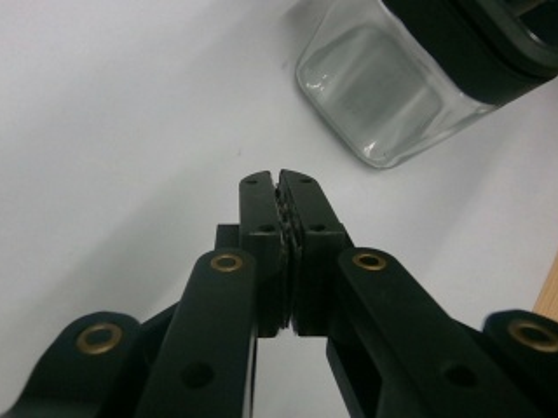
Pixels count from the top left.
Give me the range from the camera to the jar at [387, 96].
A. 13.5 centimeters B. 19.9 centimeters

B. 19.9 centimeters

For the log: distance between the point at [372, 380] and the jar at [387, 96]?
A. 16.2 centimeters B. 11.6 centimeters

A. 16.2 centimeters

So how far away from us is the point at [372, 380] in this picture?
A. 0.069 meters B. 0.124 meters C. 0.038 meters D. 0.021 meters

A. 0.069 meters

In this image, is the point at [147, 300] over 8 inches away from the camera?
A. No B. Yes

A. No

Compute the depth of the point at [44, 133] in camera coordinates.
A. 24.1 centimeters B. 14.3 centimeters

B. 14.3 centimeters

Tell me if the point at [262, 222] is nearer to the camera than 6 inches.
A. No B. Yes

B. Yes

